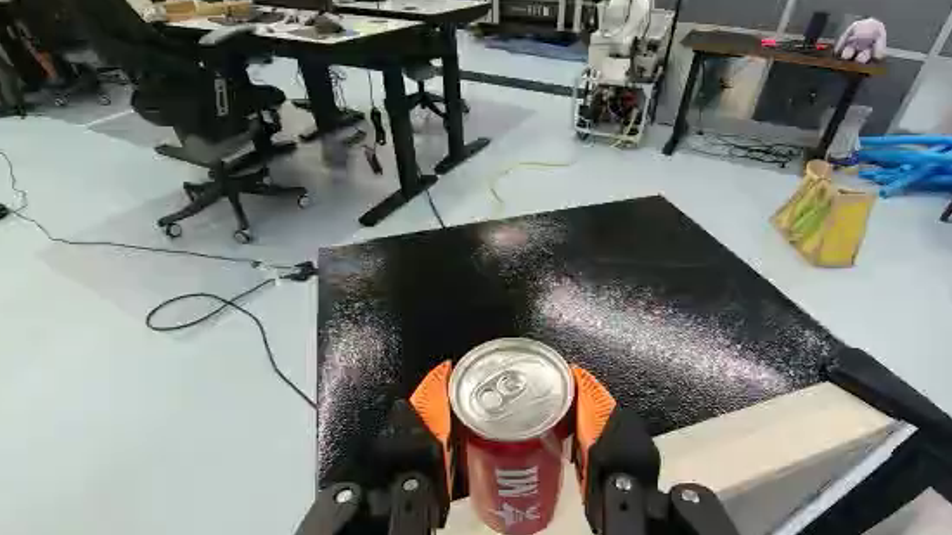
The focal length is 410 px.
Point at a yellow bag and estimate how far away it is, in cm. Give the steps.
Pixel: (823, 220)
Endpoints: (792, 196), (861, 239)
Size in the image = √((861 − 792)² + (239 − 196)²) = 81 px
Physical size ≈ 38.1 cm
Distance = focal length × physical size ÷ size in the image = 410 × 38.1 ÷ 81 = 192.9 cm
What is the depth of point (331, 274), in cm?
45.0
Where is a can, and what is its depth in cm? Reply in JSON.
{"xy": [511, 386], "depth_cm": 18.3}
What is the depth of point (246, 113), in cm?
173.7
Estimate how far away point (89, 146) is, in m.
2.67
